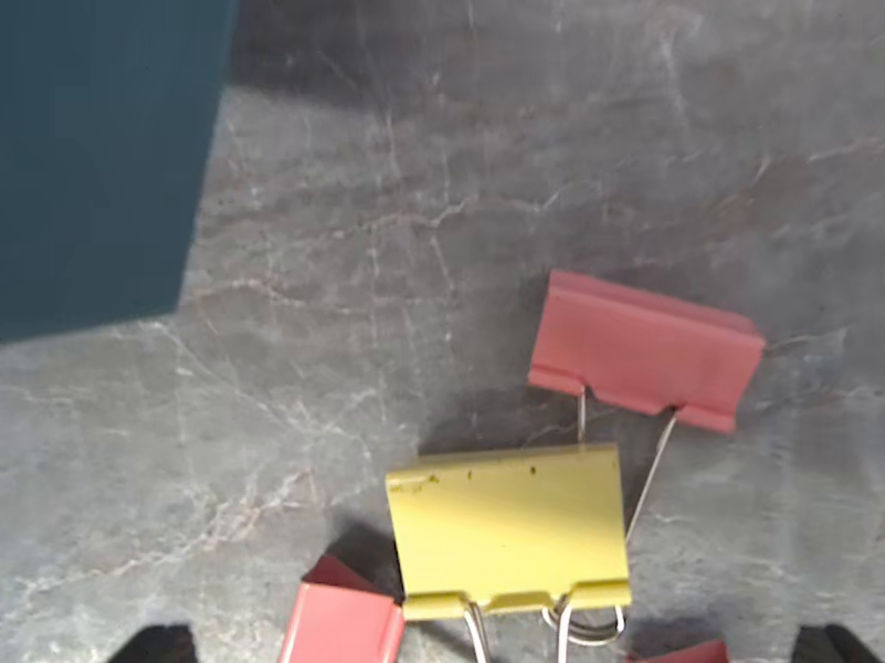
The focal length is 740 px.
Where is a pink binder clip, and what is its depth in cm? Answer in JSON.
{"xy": [645, 349], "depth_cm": 17.5}
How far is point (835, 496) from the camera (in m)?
0.183
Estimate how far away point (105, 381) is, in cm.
19.0
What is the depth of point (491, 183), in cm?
19.1
